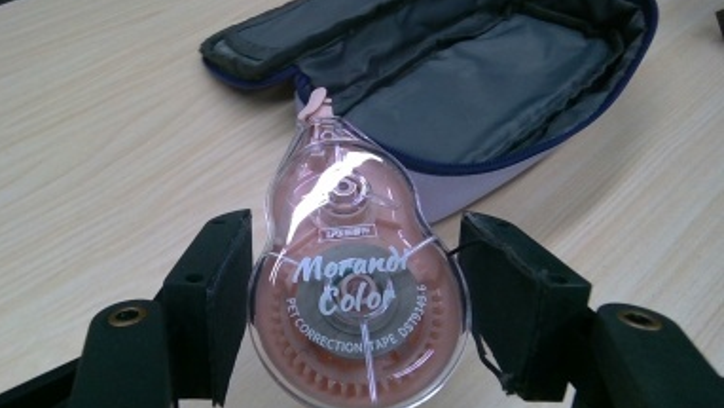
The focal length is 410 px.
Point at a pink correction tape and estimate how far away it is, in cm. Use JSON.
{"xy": [359, 314], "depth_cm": 7.8}
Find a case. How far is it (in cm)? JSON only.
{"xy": [469, 76], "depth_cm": 26.3}
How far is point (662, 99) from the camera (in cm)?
25.8
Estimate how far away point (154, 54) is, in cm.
31.1
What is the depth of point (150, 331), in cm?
6.4
